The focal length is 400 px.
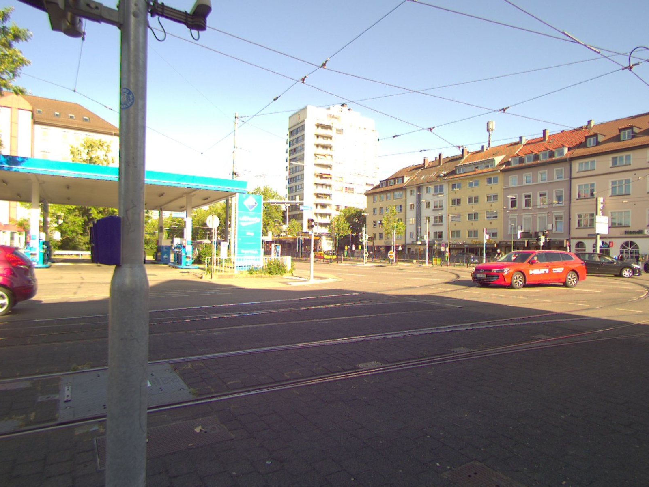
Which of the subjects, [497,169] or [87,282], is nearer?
[87,282]

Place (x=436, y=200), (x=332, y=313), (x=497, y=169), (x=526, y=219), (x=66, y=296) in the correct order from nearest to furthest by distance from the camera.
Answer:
(x=332, y=313) < (x=66, y=296) < (x=526, y=219) < (x=497, y=169) < (x=436, y=200)

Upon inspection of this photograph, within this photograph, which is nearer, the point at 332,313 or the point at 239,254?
the point at 332,313

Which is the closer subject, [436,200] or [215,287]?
[215,287]

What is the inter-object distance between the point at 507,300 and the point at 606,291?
5283 millimetres

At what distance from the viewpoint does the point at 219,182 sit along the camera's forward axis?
76.0 ft

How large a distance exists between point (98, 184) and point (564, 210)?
190ft

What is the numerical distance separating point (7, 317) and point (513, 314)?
9909 millimetres

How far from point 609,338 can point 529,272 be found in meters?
9.98

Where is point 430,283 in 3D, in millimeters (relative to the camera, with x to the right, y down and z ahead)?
(4181, 1512, 16112)

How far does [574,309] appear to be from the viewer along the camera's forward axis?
9.53 metres

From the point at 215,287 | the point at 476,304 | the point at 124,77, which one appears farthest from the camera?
the point at 215,287

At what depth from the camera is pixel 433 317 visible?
801 cm

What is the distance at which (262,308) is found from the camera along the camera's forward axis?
8.81 metres

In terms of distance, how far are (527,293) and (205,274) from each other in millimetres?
12558

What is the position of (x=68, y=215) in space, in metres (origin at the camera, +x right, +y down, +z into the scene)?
(-26.78, -2.82, 40.46)

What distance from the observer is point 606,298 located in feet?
39.7

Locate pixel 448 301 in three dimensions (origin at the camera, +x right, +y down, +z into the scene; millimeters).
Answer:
(3193, 1448, 10523)

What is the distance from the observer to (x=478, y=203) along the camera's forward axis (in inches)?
2696

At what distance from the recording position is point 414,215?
80.0m

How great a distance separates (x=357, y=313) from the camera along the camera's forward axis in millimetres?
8223

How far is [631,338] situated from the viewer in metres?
6.57

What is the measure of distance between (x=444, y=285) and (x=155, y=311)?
10.6 m
